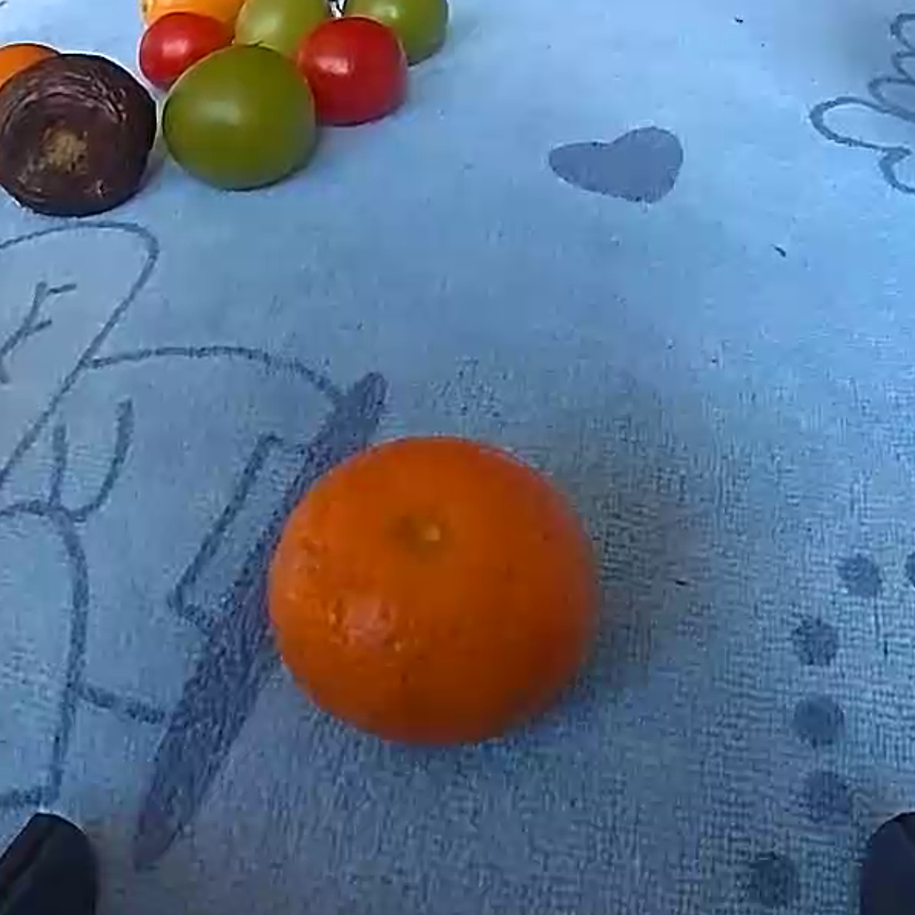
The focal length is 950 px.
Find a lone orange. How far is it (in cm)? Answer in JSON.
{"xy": [430, 588], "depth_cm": 10.2}
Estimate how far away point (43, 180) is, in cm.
18.9
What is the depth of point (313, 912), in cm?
10.8
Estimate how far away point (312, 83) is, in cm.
21.2
